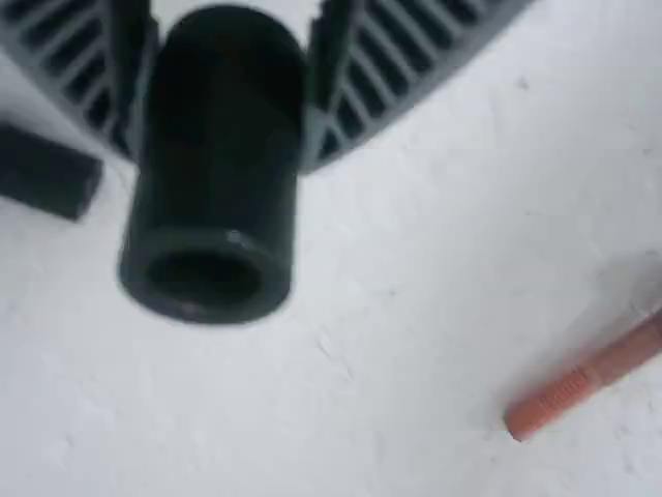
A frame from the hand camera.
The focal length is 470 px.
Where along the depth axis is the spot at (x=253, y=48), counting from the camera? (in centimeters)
11.6 cm
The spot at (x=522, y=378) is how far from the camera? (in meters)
0.224 m
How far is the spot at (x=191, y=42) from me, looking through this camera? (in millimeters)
115 mm
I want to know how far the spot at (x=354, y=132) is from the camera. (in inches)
4.5 in
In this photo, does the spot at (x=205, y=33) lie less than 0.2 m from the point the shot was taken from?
Yes
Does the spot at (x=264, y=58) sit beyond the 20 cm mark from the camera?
No
